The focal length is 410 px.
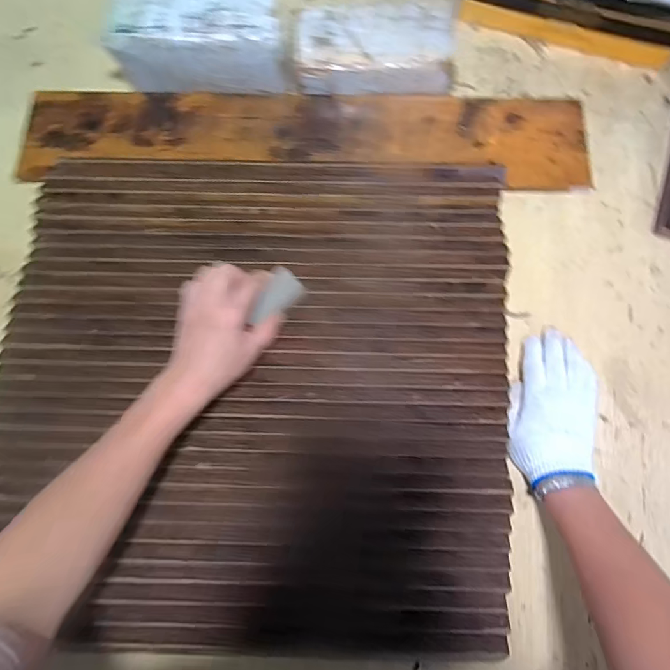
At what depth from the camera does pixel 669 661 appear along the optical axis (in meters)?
0.26

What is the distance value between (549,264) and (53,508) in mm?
561

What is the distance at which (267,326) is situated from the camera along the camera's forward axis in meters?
0.43

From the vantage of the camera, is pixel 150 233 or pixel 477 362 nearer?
pixel 477 362

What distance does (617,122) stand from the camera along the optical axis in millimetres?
528

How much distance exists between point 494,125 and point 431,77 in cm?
10.5

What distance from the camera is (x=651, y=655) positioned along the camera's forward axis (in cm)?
26.8

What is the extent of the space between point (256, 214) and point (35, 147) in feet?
1.08

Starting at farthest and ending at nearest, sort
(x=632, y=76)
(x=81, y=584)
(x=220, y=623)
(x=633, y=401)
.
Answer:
(x=632, y=76) > (x=633, y=401) > (x=220, y=623) > (x=81, y=584)

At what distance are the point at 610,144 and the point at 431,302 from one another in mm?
353

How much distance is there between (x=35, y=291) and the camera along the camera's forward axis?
47.9 centimetres

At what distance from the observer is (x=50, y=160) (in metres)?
0.54

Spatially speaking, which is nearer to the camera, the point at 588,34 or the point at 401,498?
the point at 401,498

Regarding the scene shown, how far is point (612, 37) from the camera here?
549 millimetres

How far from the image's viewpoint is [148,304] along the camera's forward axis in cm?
49.1

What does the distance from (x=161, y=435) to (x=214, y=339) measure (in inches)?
3.67

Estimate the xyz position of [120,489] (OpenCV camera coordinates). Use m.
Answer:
(-0.173, 0.124, 0.349)

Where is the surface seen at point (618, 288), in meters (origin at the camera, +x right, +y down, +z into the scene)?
(0.355, -0.059, 0.488)

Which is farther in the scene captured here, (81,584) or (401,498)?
(401,498)

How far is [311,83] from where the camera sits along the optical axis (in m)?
0.53

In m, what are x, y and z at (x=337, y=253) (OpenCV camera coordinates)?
(0.005, -0.097, 0.470)

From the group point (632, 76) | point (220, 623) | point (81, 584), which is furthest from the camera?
point (632, 76)

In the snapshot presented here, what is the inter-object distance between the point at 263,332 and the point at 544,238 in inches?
14.60
